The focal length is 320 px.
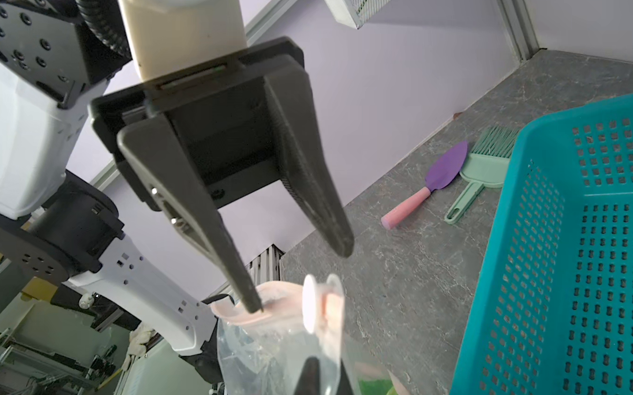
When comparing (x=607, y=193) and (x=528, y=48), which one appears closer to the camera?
(x=607, y=193)

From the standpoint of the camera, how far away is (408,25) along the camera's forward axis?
626 millimetres

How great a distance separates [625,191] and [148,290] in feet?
2.014

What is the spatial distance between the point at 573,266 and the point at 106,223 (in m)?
0.563

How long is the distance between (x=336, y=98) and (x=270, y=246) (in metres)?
0.396

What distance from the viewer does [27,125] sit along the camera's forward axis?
0.235m

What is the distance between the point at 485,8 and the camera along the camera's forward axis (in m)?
0.625

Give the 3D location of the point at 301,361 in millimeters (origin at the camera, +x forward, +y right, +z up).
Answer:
(103, -5, -50)

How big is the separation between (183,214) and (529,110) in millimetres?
610

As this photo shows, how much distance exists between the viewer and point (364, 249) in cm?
59.8

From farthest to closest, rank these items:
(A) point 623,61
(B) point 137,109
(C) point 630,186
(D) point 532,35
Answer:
(D) point 532,35 > (A) point 623,61 > (C) point 630,186 > (B) point 137,109

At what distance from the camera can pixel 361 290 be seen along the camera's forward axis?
538 mm

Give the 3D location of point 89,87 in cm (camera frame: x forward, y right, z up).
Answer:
(21.4, -15.3, 6.9)

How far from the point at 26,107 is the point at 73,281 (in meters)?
0.240

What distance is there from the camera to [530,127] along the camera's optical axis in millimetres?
377

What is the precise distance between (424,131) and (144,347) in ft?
3.183

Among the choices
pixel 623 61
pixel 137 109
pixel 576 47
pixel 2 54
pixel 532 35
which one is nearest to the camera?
pixel 137 109

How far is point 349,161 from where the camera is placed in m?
0.730

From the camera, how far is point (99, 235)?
395 mm

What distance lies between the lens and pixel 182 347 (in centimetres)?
47.6

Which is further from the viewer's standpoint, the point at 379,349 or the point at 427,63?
the point at 427,63

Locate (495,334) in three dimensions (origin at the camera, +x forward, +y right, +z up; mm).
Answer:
(283, 162, -116)

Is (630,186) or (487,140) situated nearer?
(630,186)
